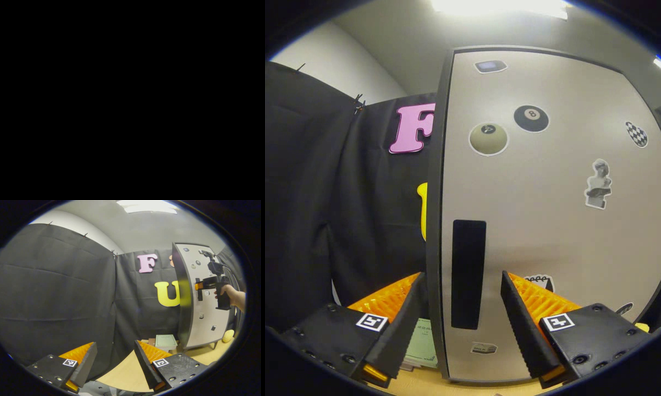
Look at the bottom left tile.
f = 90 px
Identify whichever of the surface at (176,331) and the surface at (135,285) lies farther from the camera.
surface at (135,285)
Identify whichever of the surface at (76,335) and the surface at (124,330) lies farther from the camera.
surface at (124,330)
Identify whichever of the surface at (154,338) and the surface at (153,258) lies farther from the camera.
surface at (153,258)
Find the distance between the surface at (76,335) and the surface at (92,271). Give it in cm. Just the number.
74
